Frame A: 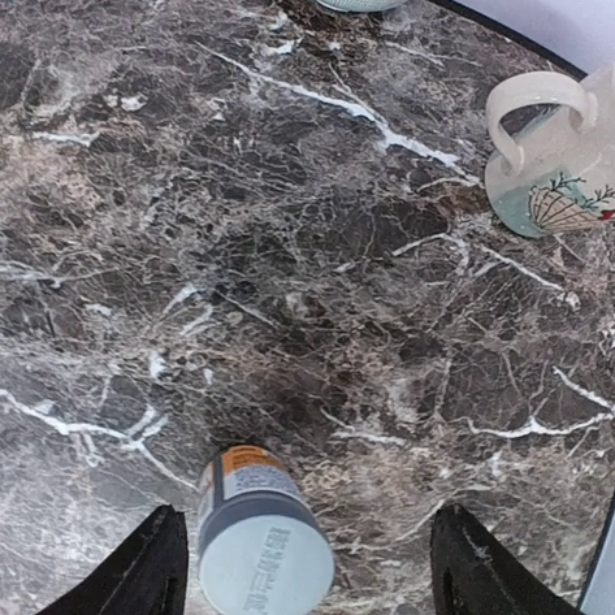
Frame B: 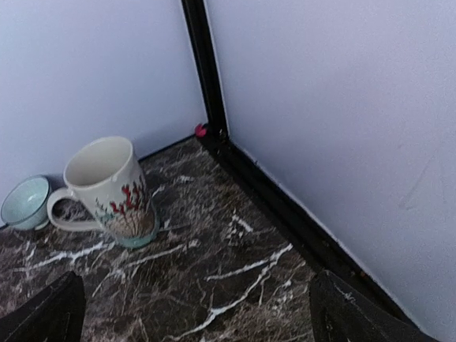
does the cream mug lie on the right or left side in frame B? left
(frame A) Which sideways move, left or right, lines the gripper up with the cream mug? right
